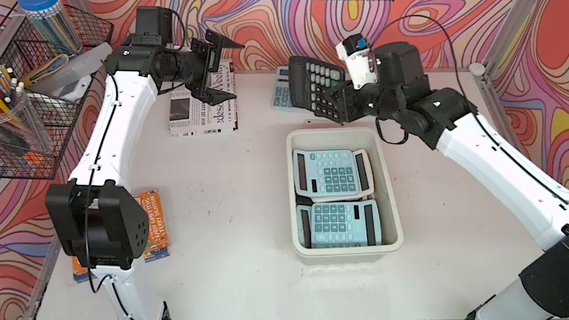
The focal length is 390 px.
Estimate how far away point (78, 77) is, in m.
0.732
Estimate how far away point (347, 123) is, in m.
0.684
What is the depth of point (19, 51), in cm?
77.5
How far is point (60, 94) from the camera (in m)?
0.744
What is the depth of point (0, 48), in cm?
75.0
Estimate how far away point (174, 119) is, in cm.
106.0
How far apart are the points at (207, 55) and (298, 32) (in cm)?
50.5
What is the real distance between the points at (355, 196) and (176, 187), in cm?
44.2
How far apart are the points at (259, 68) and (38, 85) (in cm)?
64.8
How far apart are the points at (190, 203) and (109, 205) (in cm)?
50.7
